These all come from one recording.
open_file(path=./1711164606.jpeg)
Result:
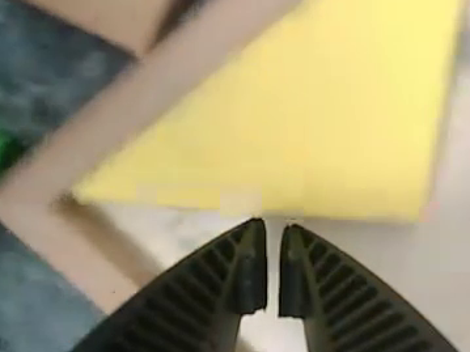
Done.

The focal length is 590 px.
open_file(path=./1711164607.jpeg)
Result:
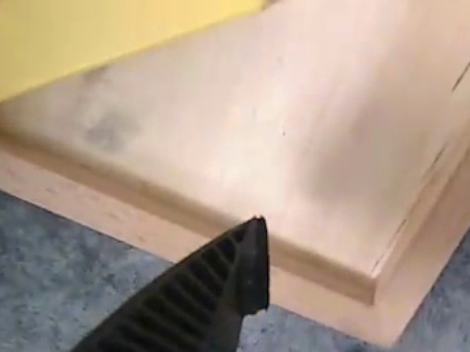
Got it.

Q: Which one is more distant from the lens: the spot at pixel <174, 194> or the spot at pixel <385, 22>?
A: In terms of distance to the camera, between the spot at pixel <174, 194> and the spot at pixel <385, 22> the larger belongs to the spot at pixel <174, 194>.
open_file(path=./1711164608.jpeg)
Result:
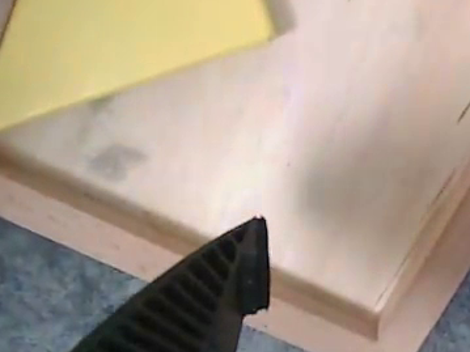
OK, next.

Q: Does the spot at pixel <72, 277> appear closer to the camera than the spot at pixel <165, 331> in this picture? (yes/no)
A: No.
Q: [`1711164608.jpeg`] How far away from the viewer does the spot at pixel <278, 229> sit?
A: The spot at pixel <278, 229> appears at a camera distance of 5.6 in.
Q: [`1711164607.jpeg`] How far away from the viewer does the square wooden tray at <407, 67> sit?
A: From where the picture was taken, the square wooden tray at <407, 67> is about 5.0 in away.
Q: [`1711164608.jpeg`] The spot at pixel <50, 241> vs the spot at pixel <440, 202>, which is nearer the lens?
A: Weighing the spot at pixel <50, 241> against the spot at pixel <440, 202> for camera distance, the nearer is the spot at pixel <440, 202>.
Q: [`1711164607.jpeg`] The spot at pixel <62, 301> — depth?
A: The distance between the lens and the spot at pixel <62, 301> is 6.4 in.
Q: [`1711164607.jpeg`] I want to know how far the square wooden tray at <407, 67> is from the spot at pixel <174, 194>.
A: The distance from the square wooden tray at <407, 67> to the spot at pixel <174, 194> is 2.5 in.
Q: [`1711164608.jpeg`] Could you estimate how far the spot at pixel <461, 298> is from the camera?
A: The distance from the camera to the spot at pixel <461, 298> is 5.6 in.
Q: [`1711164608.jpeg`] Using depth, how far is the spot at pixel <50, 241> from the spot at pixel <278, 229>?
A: In the real scene, the spot at pixel <50, 241> and the spot at pixel <278, 229> are separated by 2.2 in, point to point.
